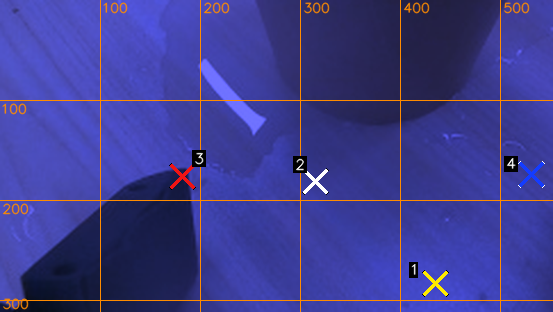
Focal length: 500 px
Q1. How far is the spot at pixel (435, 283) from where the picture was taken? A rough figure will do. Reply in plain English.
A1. The depth at the spot at pixel (435, 283) is 10cm.

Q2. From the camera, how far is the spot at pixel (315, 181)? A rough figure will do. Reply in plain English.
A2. The spot at pixel (315, 181) lies at roughly 11cm from the camera.

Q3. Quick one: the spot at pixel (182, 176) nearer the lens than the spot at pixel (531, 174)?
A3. yes

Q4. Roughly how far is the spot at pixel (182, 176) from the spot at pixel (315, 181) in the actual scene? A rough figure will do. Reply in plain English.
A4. Measured point to point, the spot at pixel (182, 176) and the spot at pixel (315, 181) are 4cm apart.

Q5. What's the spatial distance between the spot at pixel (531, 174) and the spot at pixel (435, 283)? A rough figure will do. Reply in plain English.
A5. distance from the spot at pixel (531, 174) to the spot at pixel (435, 283) is roughly 3cm

